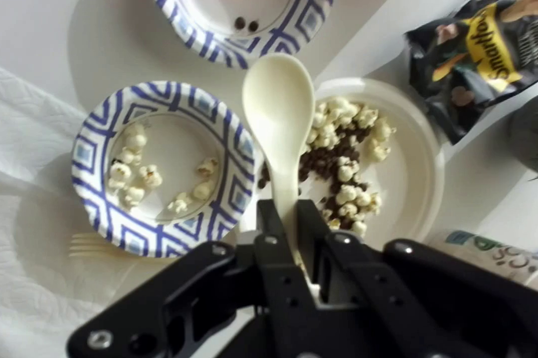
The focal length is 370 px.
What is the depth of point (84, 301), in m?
0.357
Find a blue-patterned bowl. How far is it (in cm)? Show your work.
Pixel: (195, 130)
Endpoints: (71, 169), (254, 169)
Size in pixels = 254 - 71 = 183 px
Physical size ≈ 14.7 cm
Distance from the camera = focal length · physical size / size in pixels = 370 · 14.7 / 183 = 29.7 cm
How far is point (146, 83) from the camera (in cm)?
28.0
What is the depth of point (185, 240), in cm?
32.6
